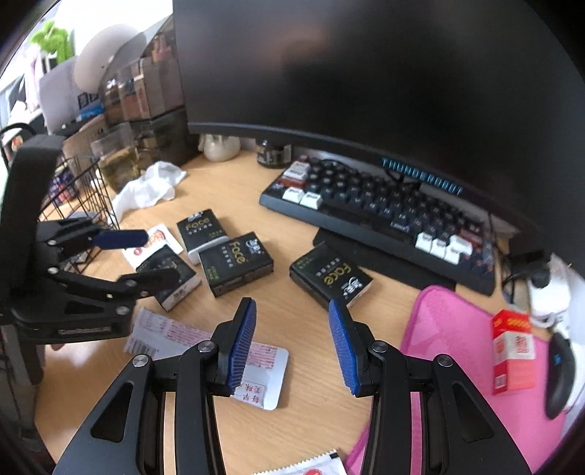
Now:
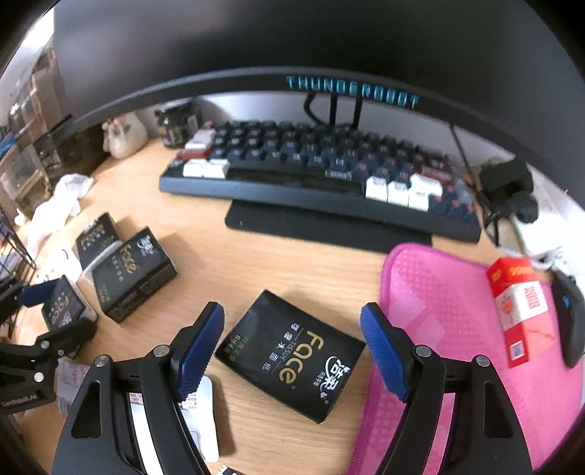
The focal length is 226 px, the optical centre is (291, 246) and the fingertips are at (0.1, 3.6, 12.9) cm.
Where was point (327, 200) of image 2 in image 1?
[389, 244]
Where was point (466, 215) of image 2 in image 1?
[485, 273]
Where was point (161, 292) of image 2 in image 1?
[257, 283]
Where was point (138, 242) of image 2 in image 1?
[247, 241]
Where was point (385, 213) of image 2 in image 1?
[426, 261]
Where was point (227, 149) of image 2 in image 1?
[320, 186]
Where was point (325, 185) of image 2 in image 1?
[389, 232]
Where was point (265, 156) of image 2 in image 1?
[349, 200]
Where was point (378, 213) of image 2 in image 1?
[422, 260]
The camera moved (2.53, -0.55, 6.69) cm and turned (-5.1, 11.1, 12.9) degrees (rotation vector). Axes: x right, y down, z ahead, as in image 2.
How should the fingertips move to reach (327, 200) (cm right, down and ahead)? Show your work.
Match in image 1: (389, 244)
Lens distortion: small
Corrected for the turn = (389, 244) rotated by (5.1, -11.1, -12.9) degrees = (336, 209)
Parallax in x = 336 − 327 = 9 px, too small to triangulate
Depth ≈ 16.8 cm
Right of the camera = (x − centre x) × depth / focal length = (327 − 291) × 16.8 / 226 = 2.7 cm
Down from the camera = (y − centre y) × depth / focal length = (200 − 246) × 16.8 / 226 = -3.4 cm
Offset = (right, down, depth) − fingertips = (2.7, -3.4, 16.8) − (0.1, 3.6, 12.9) = (2.6, -7.0, 3.9) cm
Between the fingers? no
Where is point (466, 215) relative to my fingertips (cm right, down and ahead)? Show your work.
Match in image 1: (485, 273)
Lens distortion: too large to triangulate
Depth ≈ 15.0 cm
Right of the camera ≈ 15.1 cm
Down from the camera ≈ -2.6 cm
Offset = (right, down, depth) − fingertips = (15.1, -2.6, 15.0) − (0.1, 3.6, 12.9) = (15.0, -6.2, 2.1) cm
Between the fingers? no
